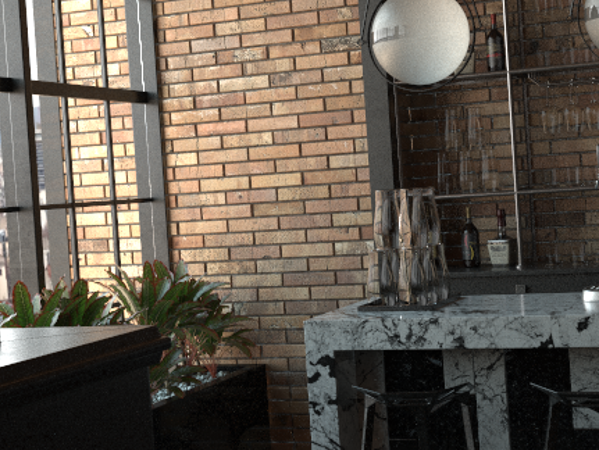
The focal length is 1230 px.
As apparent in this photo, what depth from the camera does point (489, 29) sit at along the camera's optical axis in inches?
245

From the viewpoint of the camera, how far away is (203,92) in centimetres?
636

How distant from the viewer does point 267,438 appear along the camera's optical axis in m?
6.28

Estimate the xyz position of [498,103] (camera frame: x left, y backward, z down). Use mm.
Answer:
(-1000, -6214, -613)

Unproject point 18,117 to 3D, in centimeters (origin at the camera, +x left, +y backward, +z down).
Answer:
(121, -530, -47)

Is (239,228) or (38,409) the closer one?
(38,409)

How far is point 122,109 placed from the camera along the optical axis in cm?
624

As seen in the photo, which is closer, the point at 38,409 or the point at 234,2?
the point at 38,409

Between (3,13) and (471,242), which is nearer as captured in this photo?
(3,13)

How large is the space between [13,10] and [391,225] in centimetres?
205

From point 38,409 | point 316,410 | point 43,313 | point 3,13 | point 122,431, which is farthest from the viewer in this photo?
point 3,13

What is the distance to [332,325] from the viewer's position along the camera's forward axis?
4094 millimetres

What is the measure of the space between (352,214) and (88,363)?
450 cm

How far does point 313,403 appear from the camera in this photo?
163 inches

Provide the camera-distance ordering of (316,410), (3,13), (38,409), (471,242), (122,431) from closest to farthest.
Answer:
(38,409) → (122,431) → (316,410) → (3,13) → (471,242)

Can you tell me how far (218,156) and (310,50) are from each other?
0.73m

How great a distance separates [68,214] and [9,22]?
37.1 inches

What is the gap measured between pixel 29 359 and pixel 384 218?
2876 mm

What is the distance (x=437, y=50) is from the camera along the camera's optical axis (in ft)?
13.6

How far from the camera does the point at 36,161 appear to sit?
534cm

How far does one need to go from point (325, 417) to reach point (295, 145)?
7.60 ft

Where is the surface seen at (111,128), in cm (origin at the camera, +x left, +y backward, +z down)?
(94, -613, -48)

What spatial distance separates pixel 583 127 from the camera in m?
5.92
